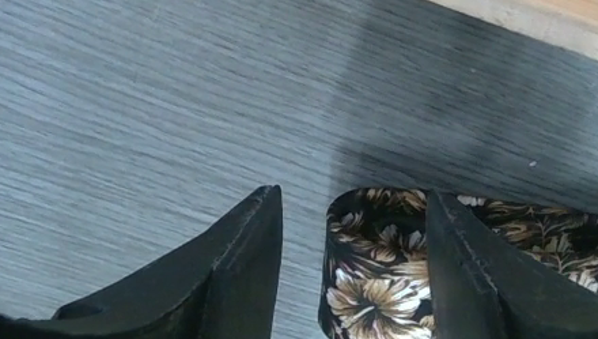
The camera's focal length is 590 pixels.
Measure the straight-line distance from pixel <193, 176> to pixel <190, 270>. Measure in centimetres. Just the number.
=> 10.0
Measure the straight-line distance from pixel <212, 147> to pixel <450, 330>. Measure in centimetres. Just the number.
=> 10.2
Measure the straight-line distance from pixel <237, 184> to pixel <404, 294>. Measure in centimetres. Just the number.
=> 6.4
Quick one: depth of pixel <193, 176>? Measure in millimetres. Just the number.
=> 192
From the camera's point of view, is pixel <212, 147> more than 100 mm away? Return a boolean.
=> True
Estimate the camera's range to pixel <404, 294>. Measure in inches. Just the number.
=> 6.3
